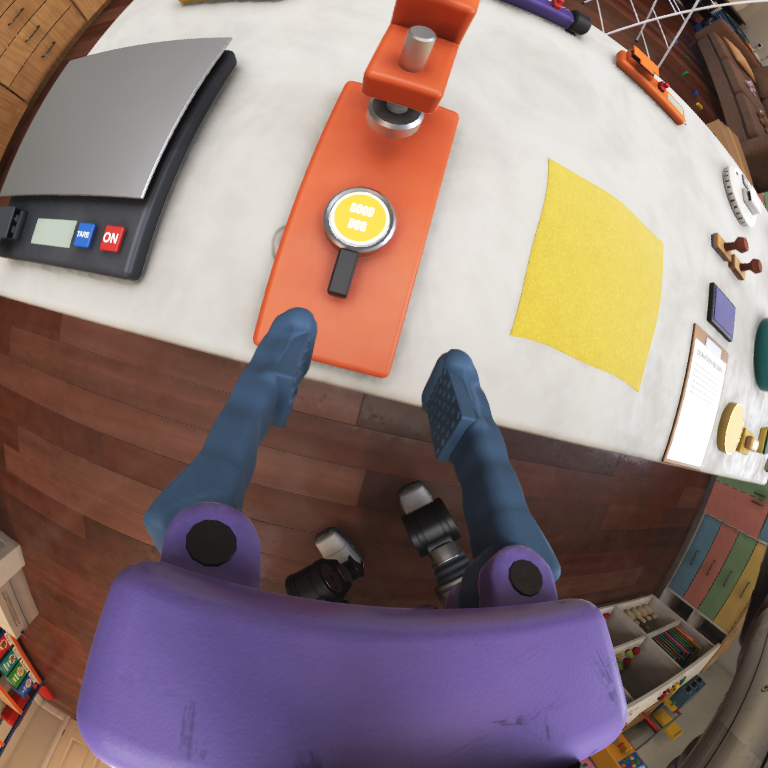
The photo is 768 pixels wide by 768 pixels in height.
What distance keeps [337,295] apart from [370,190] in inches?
3.59

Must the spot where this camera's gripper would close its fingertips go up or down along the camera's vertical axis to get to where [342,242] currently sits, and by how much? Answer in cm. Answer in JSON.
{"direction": "up", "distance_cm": 10.0}

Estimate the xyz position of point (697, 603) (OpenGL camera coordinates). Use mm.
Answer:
(2044, -1431, -1169)

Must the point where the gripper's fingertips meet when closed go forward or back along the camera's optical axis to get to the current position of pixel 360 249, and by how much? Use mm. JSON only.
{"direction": "forward", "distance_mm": 110}

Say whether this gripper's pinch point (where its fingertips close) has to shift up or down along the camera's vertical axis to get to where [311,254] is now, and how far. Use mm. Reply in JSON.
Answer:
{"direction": "up", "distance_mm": 97}

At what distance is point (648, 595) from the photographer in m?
1.441

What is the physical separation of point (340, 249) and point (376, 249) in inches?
1.12

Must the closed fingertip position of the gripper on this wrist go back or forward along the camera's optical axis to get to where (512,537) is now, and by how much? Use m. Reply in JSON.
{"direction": "back", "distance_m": 0.063}

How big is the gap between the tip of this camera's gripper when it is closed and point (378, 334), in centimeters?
14.3

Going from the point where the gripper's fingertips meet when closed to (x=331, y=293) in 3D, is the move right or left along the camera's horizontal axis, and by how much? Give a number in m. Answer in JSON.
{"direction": "left", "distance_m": 0.035}

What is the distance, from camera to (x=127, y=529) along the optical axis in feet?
3.240

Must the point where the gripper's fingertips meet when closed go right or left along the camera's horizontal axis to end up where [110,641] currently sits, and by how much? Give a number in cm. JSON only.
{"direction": "left", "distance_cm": 2.8}

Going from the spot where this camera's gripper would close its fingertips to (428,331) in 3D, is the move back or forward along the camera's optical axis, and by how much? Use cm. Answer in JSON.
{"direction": "forward", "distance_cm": 16.6}

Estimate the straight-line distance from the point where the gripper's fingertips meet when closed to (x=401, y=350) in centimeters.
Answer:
16.7

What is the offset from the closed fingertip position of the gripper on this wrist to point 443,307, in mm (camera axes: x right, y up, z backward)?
(59, 61, -165)

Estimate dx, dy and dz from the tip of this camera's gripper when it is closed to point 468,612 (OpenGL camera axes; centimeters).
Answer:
(1.8, -4.5, 9.2)

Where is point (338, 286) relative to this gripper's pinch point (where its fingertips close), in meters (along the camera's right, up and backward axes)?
(-0.030, 0.064, -0.110)

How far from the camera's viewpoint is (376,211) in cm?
24.2

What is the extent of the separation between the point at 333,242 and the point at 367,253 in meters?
0.028

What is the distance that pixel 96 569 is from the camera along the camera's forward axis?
0.982 m
